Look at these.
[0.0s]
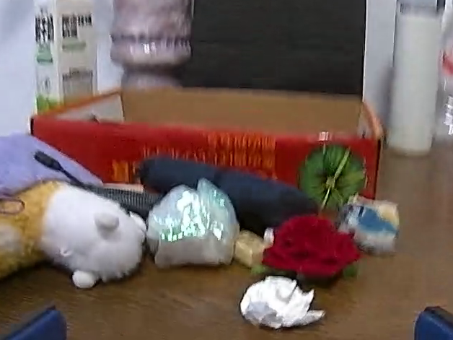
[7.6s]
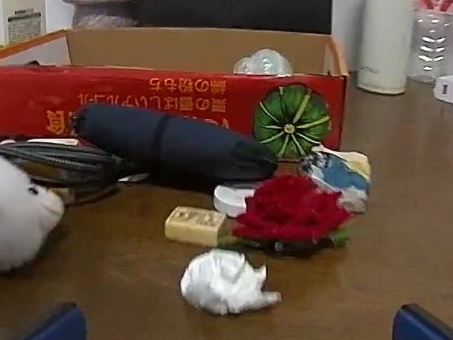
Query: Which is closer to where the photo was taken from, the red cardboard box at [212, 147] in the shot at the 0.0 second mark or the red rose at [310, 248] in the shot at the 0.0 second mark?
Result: The red rose.
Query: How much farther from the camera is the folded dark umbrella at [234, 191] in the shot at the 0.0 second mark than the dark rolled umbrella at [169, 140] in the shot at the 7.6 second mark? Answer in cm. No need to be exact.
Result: 5 centimeters.
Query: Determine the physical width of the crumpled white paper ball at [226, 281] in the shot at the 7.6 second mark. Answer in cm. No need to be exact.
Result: About 4 centimeters.
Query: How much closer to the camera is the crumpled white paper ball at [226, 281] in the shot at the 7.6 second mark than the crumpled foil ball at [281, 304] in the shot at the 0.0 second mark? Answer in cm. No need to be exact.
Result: 5 centimeters.
